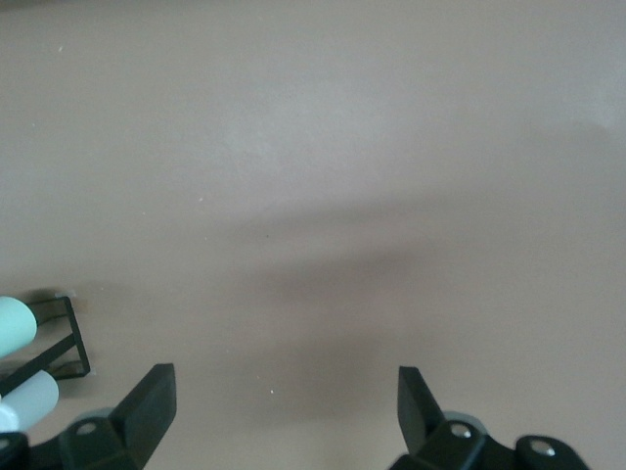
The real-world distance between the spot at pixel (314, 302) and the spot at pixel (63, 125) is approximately 0.444 meters.
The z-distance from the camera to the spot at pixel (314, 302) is 0.586 meters.
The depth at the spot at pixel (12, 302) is 0.489 meters.
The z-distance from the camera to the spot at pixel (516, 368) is 0.612 meters.
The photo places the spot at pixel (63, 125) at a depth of 0.533 meters.
